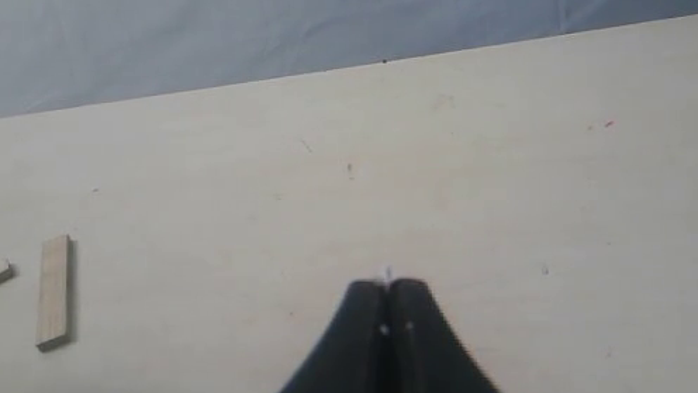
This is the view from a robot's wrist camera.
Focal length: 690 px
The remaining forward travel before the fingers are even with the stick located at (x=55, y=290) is 0.30 meters.
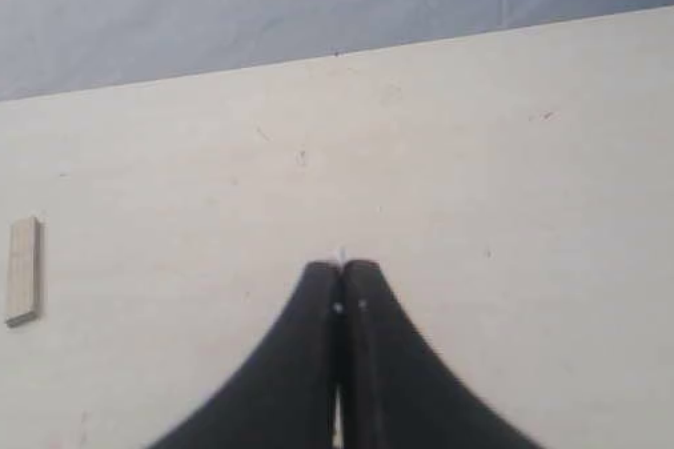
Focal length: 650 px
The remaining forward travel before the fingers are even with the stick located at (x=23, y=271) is 0.30 meters.
